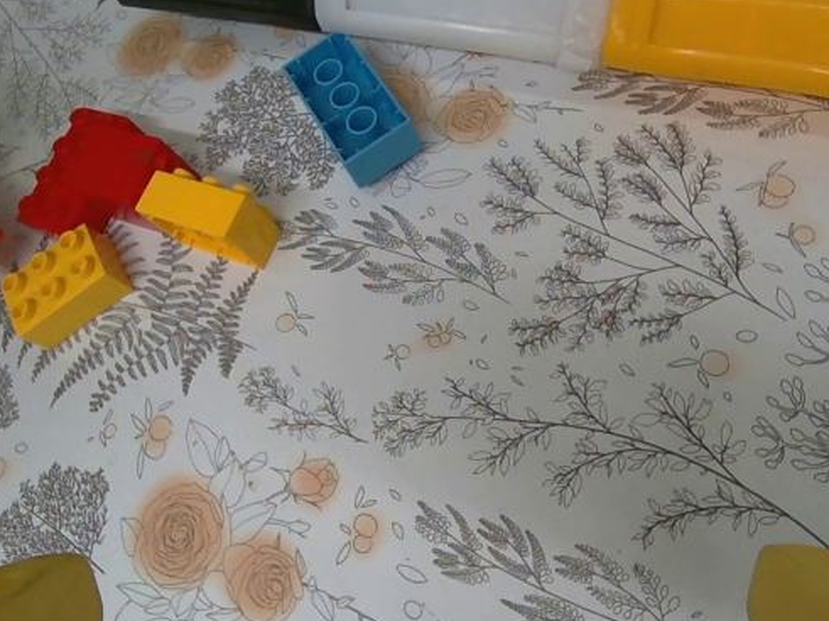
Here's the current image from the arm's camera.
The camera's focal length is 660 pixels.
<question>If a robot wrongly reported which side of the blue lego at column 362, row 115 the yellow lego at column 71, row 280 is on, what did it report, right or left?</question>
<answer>right</answer>
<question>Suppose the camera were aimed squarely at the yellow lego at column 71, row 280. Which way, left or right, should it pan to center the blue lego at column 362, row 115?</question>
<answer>right</answer>
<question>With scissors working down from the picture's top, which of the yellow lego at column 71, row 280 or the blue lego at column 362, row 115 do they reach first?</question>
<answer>the blue lego</answer>
